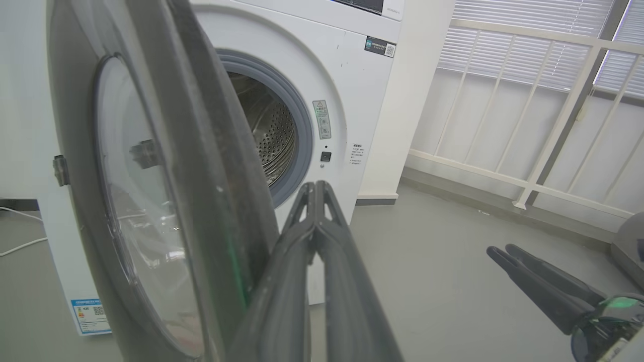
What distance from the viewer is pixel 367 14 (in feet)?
1.449

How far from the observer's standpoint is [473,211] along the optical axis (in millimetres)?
1515

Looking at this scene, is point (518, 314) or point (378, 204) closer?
point (518, 314)

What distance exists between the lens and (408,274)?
937 millimetres

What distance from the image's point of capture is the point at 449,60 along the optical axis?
149.9 cm

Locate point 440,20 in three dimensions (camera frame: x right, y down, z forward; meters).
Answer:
(0.551, -0.707, 1.101)

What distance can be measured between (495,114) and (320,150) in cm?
142.3

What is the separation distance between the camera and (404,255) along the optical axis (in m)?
1.040

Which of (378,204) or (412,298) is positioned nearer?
(412,298)

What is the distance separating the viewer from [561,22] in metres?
1.171

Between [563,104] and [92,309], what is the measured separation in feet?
6.773

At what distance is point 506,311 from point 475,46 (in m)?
1.378

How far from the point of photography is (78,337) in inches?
21.40

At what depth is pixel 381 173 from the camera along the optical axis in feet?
4.493

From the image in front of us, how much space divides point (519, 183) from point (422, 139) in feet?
2.110

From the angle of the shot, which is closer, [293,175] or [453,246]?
[293,175]

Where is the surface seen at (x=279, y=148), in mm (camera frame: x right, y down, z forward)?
(-93, -61, 562)
